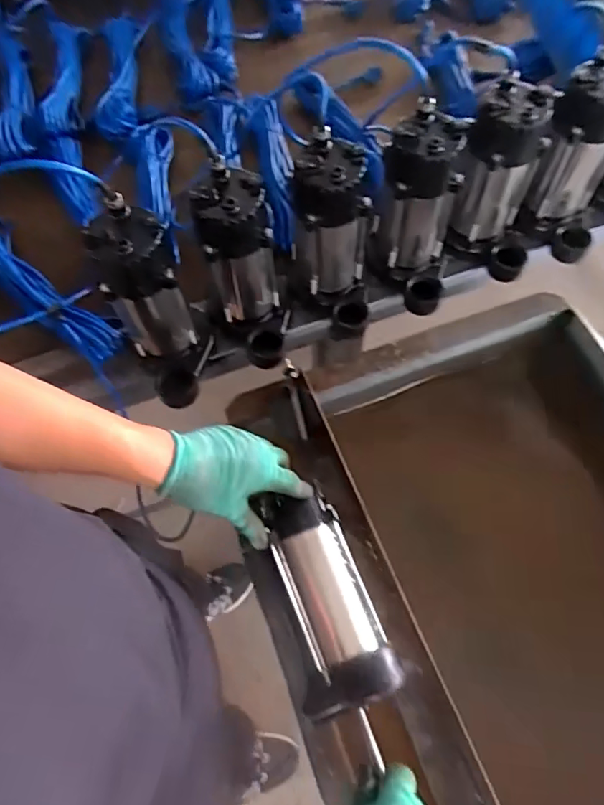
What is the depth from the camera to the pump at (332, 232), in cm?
74.7
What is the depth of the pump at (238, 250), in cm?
69.3
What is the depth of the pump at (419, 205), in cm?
74.7
